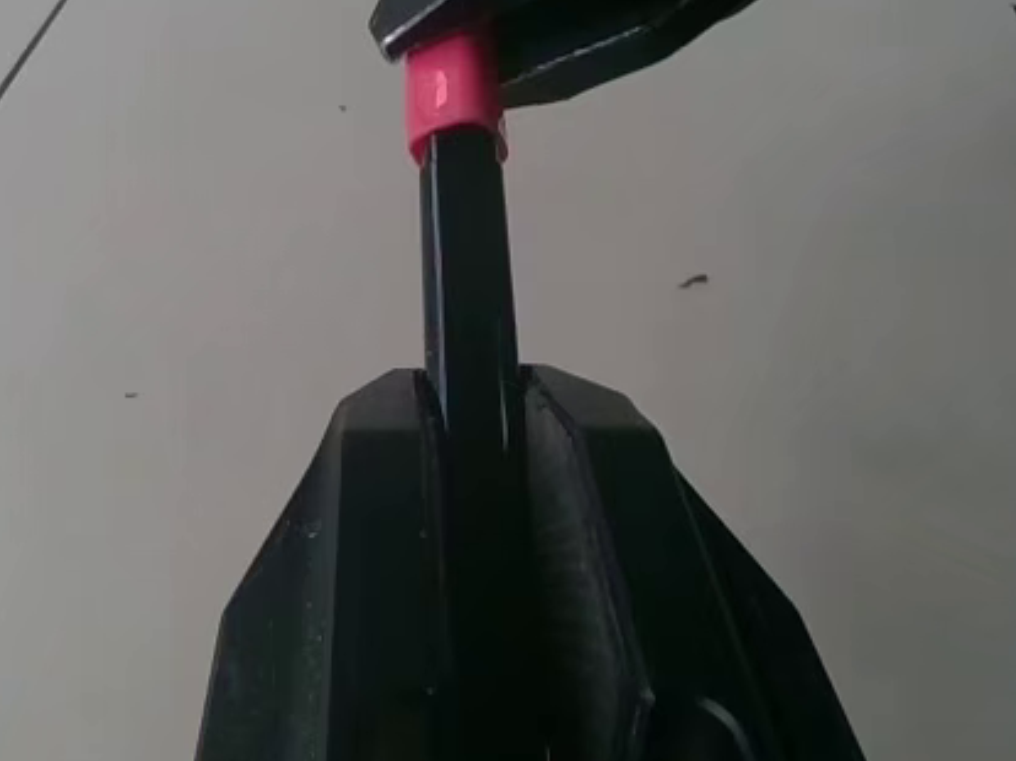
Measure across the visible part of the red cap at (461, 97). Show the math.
Real size ~ 1.0 cm
Edge pixels: (405, 99), (496, 96)
Apparent size = sqrt((496 - 405)**2 + (99 - 96)**2) = 91 px
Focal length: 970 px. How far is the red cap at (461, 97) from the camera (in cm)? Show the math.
Depth = focal length * real size / apparent size = 970 * 1.0 / 91 = 10.7 cm
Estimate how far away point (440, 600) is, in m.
0.06
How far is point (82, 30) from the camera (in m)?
0.23
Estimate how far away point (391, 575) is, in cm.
6.4
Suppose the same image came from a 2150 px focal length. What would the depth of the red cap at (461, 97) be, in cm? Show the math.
Depth = focal length * real size / apparent size = 2150 * 1.0 / 91 = 23.6 cm
